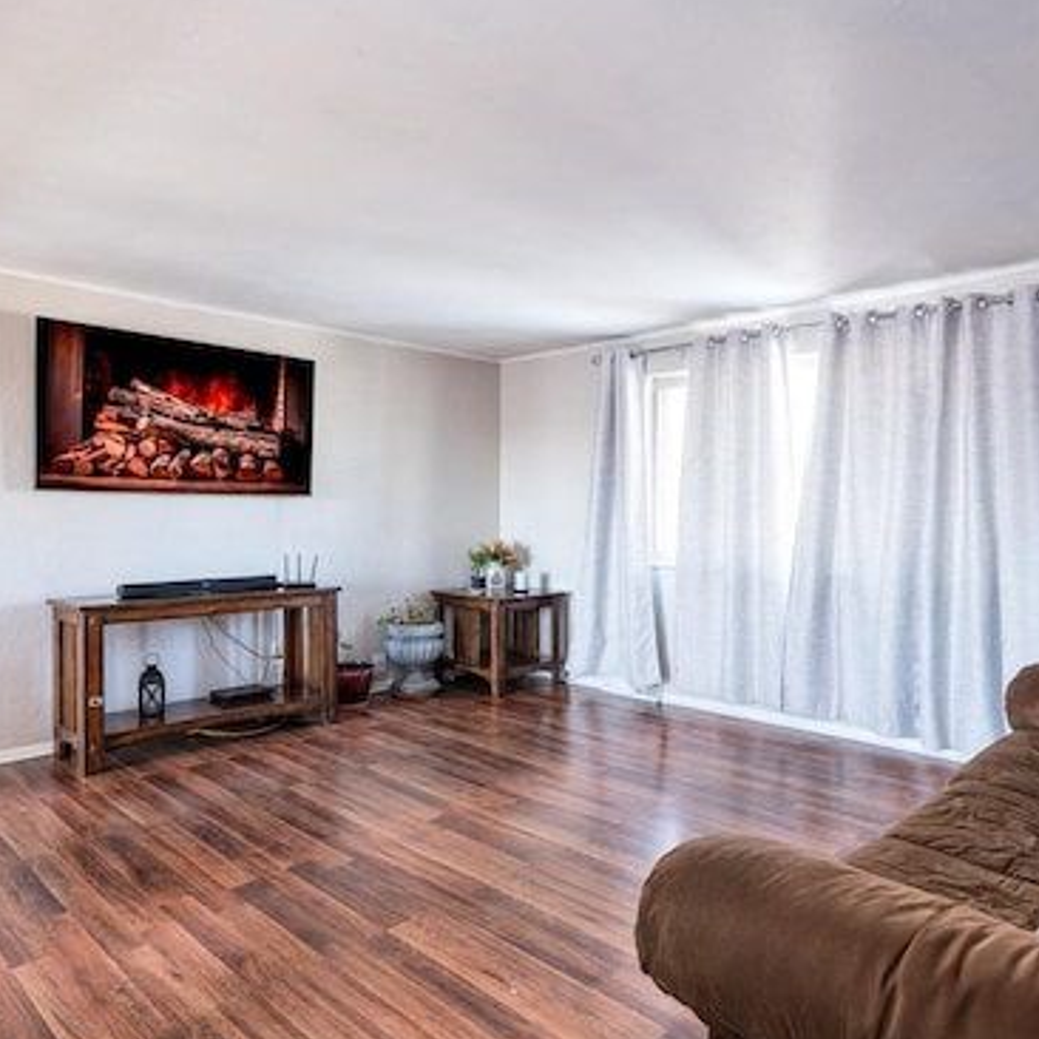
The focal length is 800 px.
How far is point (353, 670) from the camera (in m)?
4.83
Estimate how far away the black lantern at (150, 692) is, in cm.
395.7
